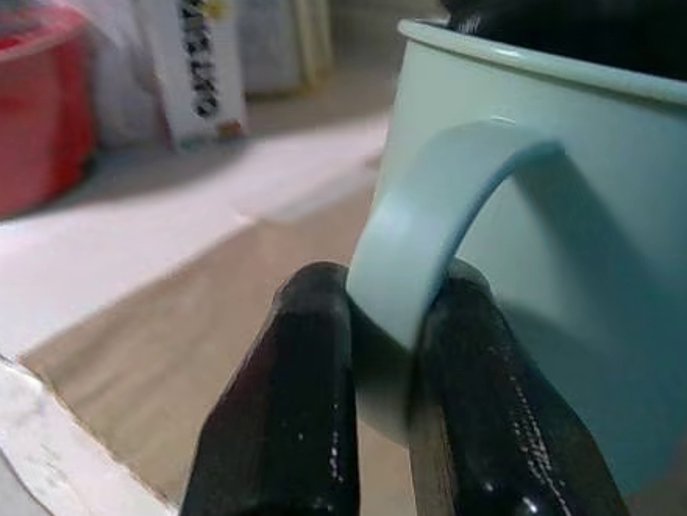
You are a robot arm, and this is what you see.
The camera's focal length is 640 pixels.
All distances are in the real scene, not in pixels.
the spot at pixel (53, 507) ↔ the spot at pixel (498, 394) distance: 151 millimeters
the spot at pixel (225, 138)-the spot at pixel (53, 507) closer to camera: the spot at pixel (53, 507)
closer to camera (the spot at pixel (281, 138) vs the spot at pixel (676, 158)): the spot at pixel (676, 158)
the spot at pixel (306, 43)/the spot at pixel (498, 394) farther from lens: the spot at pixel (306, 43)
depth to the spot at pixel (178, 158): 360 millimeters
Euclidean the spot at pixel (281, 138)–the spot at pixel (306, 43): 81 millimeters
